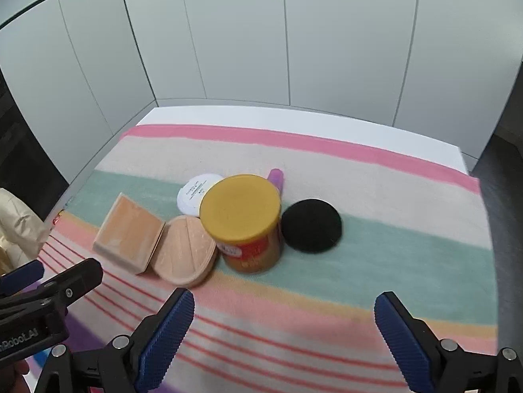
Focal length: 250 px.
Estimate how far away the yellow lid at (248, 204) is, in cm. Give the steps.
Physical span ≈ 5.6 cm
Endpoints: (203, 226), (277, 191)
Apparent span = √((277 − 203)² + (226 − 191)²) = 82 px
Distance from the camera = focal length × physical span / apparent span = 250 × 5.6 / 82 = 17.1 cm
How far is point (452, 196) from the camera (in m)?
0.235
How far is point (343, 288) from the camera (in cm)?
19.0
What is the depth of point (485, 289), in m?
0.171
